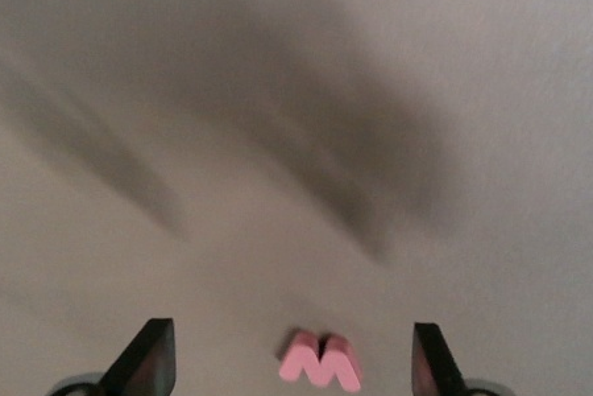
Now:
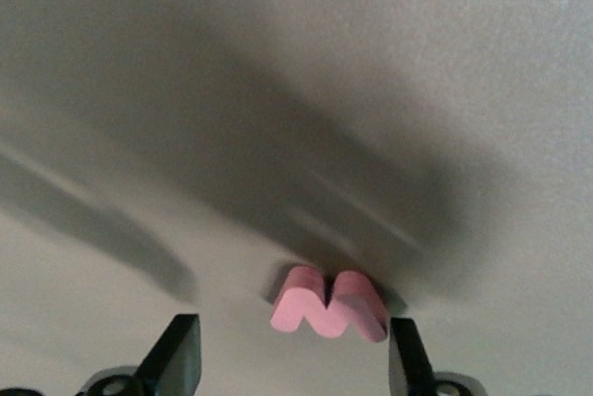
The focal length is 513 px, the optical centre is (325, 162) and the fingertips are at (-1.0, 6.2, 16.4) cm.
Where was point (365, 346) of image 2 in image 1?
[344, 395]
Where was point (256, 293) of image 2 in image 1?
[271, 353]
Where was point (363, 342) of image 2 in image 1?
[342, 392]
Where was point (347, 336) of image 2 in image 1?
[331, 387]
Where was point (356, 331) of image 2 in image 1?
[339, 382]
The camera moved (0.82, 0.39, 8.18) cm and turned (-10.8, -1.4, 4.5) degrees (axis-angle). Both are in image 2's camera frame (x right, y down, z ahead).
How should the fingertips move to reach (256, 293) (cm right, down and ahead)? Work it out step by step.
Same point in image 1: (271, 353)
Lens distortion: small
Without the rotation = (271, 353) rotated by (10.8, 1.4, -4.5) degrees = (297, 252)
Disparity in x = 297 - 256 = 41 px
Pixels from centre = 297 - 325 = -28 px
Depth = (focal length * move right - pixels from centre * move ahead) / disparity = (513 * 0.82 - (-28) * 8.18) / 41 = (420.66 - (-229.04)) / 41 = 649.7 / 41 = 15.8 cm
Right of the camera = (x - centre x) * depth / focal length = (256 - 325) * 15.8 / 513 = -2.1 cm
Down from the camera = (y - centre y) * depth / focal length = (293 - 162) * 15.8 / 513 = 4.0 cm
From the fingertips = (right, down, depth) - fingertips = (-2.1, 4.0, 15.8) - (-1.0, 6.2, 16.4) = (-1.1, -2.2, -0.6) cm
Between the fingers? no
